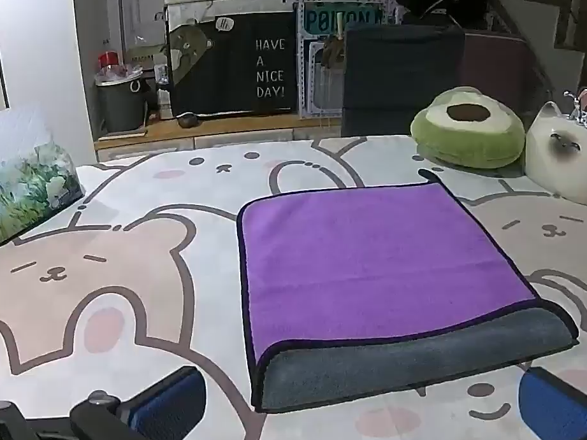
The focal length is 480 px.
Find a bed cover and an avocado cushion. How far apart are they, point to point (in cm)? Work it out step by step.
Bed cover: pixel (109, 278), depth ≈ 47.2 cm
Avocado cushion: pixel (470, 125), depth ≈ 67.5 cm
Gap in the image plane ≈ 49.0 cm
Depth gap = 67.5 − 47.2 = 20.3 cm
Straight-line distance = √(gap in the image plane² + depth gap²) = √(49.0² + 20.3²) = 53.0 cm
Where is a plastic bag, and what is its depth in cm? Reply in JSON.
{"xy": [16, 177], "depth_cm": 51.6}
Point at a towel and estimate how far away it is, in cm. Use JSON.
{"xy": [383, 267], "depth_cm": 50.9}
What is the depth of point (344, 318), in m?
0.441
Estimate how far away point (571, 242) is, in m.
0.576
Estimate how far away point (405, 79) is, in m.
1.369
